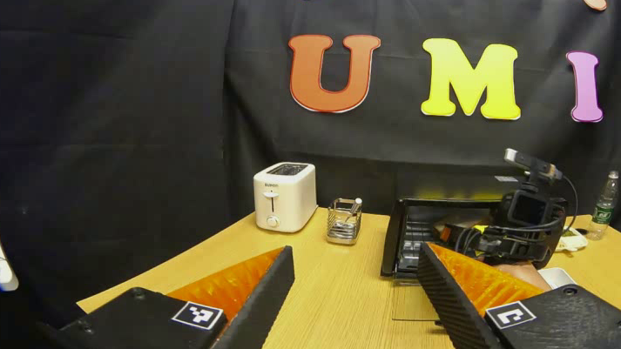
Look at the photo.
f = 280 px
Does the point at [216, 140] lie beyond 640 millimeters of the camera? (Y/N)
Y
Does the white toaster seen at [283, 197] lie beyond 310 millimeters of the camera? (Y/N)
Y
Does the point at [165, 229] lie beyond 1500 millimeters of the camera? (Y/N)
N
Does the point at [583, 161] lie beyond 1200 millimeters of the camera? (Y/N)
N
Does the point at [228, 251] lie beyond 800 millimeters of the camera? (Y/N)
N
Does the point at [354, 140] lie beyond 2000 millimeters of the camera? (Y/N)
N
